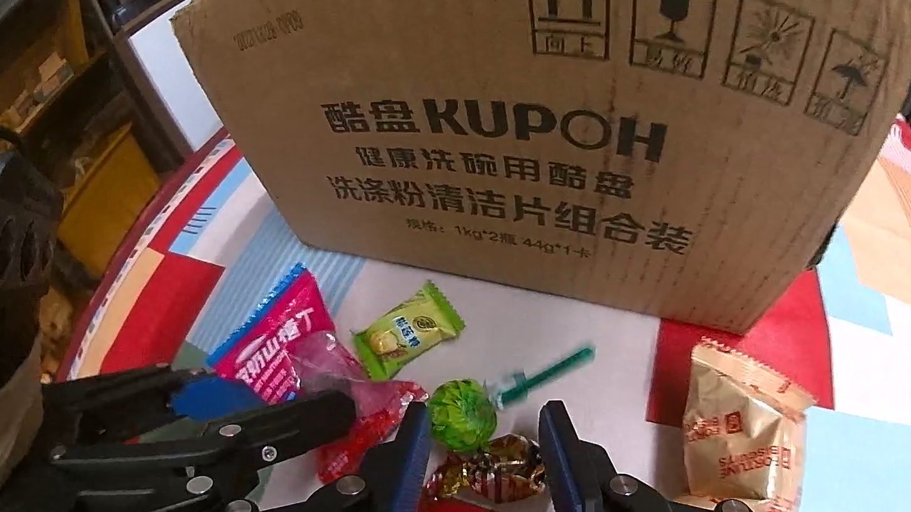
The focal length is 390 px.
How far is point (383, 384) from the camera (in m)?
0.148
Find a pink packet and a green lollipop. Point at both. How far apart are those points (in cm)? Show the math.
Pink packet: pixel (252, 356), depth ~ 12.1 cm
Green lollipop: pixel (461, 412), depth ~ 12.5 cm
Gap across the image ~ 7.8 cm
Depth gap = 12.5 - 12.1 = 0.4 cm
Distance = sqrt(gap across the image**2 + depth gap**2) = sqrt(7.8**2 + 0.4**2) = 7.8 cm
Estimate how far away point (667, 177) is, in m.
0.090
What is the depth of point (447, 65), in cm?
8.2
